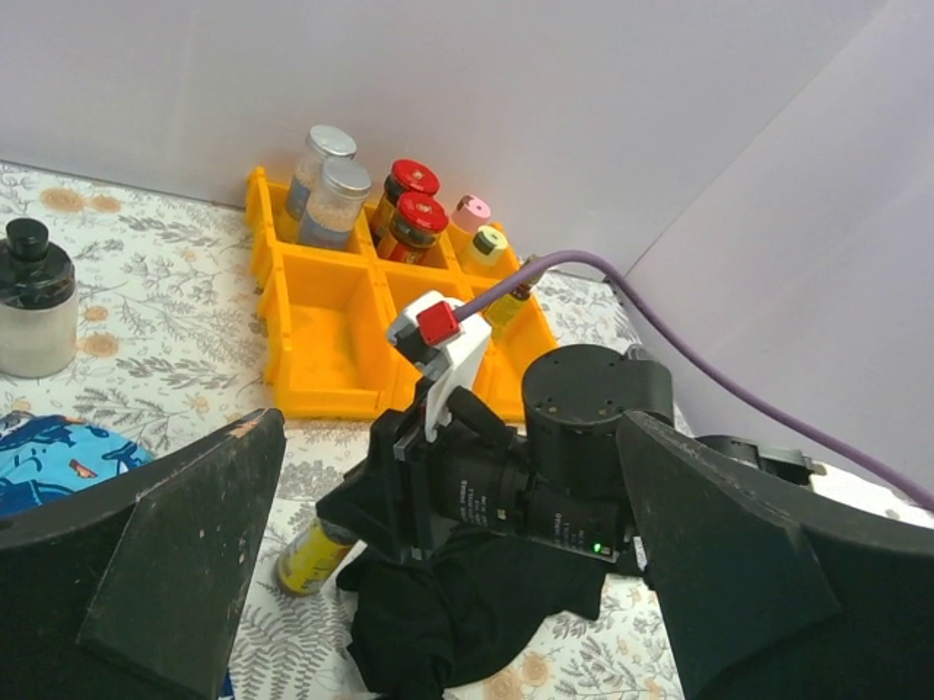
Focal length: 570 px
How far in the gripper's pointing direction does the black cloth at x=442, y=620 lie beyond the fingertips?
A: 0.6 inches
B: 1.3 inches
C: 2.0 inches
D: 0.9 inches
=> C
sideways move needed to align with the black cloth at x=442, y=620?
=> Left: 0.4 inches.
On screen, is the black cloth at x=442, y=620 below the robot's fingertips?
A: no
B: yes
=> B
